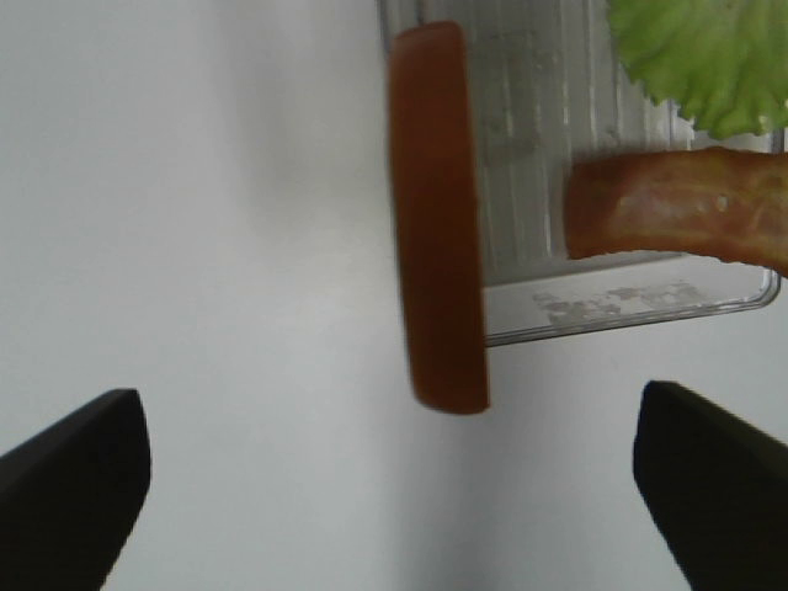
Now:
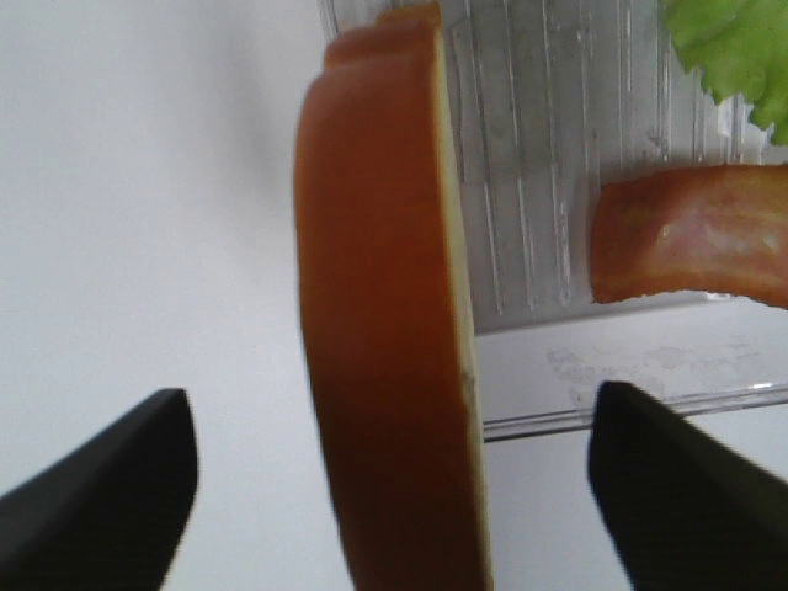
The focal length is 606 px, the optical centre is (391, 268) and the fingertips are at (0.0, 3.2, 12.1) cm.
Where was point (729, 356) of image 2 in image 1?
[671, 290]
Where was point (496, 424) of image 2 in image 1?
[494, 336]
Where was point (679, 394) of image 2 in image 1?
[631, 313]
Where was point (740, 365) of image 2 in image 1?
[679, 294]
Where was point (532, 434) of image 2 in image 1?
[521, 343]
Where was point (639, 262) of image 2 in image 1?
[603, 226]
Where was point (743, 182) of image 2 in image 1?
[678, 164]
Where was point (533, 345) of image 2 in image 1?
[522, 292]
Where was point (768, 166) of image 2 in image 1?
[696, 151]
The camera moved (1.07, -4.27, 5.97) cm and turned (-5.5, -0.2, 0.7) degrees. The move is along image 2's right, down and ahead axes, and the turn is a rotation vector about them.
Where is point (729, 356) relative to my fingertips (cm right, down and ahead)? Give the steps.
In image 1: (671, 290)
Lens distortion: small
Corrected for the turn = (671, 290) rotated by (5.5, 0.2, -0.7) degrees = (674, 228)
Parallax in y = 228 − 356 = -128 px
Pixels from centre = 228 − 268 = -40 px
Depth = (focal length × move down − pixels from centre × move ahead) / parallax = (606 × (-4.27) − (-40) × 5.97) / (-128) = (-2587.62 − (-238.8)) / (-128) = -2348.82 / (-128) = 18.4 cm
Right of the camera ≈ 10.1 cm
Down from the camera ≈ 2.6 cm
Offset = (right, down, depth) − fingertips = (10.1, 2.6, 18.4) − (0.0, 3.2, 12.1) = (10.1, -0.6, 6.3) cm
Is that point where the fingertips would close? no
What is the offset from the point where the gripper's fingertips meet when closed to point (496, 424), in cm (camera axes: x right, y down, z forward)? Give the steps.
In image 1: (494, 336)
Lens distortion: small
Corrected for the turn = (494, 336) rotated by (5.5, 0.2, -0.7) degrees = (496, 276)
Parallax in y = 276 − 424 = -148 px
Pixels from centre = 276 − 268 = 8 px
Depth = (focal length × move down − pixels from centre × move ahead) / parallax = (606 × (-4.27) − 8 × 5.97) / (-148) = (-2587.62 − 47.76) / (-148) = -2635.38 / (-148) = 17.8 cm
Right of the camera = (x − centre x) × depth / focal length = (496 − 391) × 17.8 / 606 = 3.1 cm
Down from the camera = (y − centre y) × depth / focal length = (424 − 268) × 17.8 / 606 = 4.6 cm
Offset = (right, down, depth) − fingertips = (3.1, 4.6, 17.8) − (0.0, 3.2, 12.1) = (3.1, 1.4, 5.7) cm
Is that point where the fingertips would close? no
